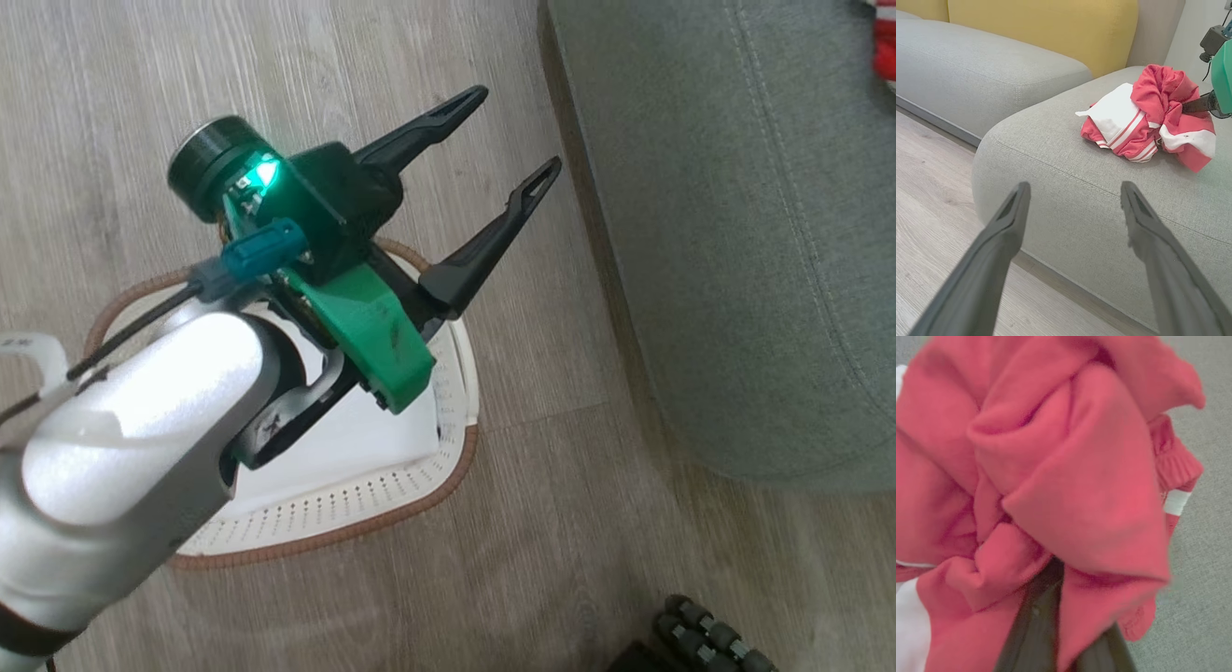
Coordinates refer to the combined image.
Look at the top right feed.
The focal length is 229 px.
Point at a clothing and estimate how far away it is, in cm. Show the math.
Location: (1152, 122)
Edges: (1093, 104), (1213, 125)
Size in the image = sqrt((1213 - 1093)**2 + (125 - 104)**2) = 122 px
Physical size ~ 20.1 cm
Depth = focal length * physical size / size in the image = 229 * 20.1 / 122 = 37.7 cm
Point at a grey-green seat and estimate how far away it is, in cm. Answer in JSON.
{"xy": [1083, 177], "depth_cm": 37.2}
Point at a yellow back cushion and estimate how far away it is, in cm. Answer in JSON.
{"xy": [1045, 27], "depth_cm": 115.2}
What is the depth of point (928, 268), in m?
0.530
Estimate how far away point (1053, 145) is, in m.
0.415
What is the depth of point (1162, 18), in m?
1.132
